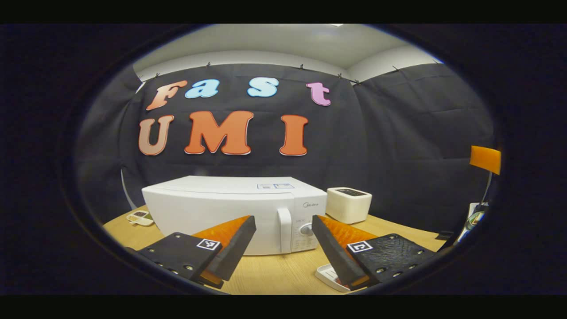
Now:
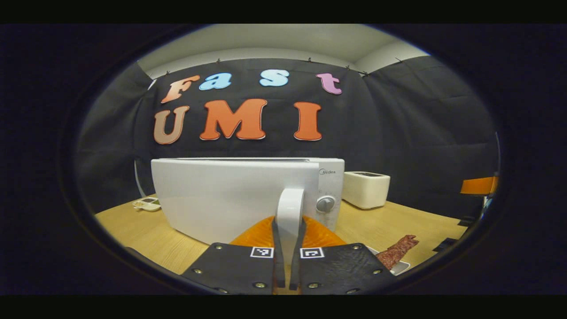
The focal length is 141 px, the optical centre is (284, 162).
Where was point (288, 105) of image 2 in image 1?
[275, 118]
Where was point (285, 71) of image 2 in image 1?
[275, 80]
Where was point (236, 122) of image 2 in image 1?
[221, 137]
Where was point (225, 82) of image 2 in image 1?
[212, 90]
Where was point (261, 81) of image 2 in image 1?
[249, 91]
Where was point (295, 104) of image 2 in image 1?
[282, 118]
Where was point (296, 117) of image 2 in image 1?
[282, 131]
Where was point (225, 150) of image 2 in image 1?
[210, 165]
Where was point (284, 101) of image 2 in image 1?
[271, 114]
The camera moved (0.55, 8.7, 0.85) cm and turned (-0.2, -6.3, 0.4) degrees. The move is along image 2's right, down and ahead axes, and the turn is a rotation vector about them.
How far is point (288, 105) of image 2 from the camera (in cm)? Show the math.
Same point in image 1: (275, 118)
Lens distortion: too large to triangulate
Depth by eye: about 75.5 cm
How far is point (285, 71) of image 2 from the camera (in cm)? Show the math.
Same point in image 1: (275, 80)
Lens distortion: too large to triangulate
Depth by eye: about 80.0 cm
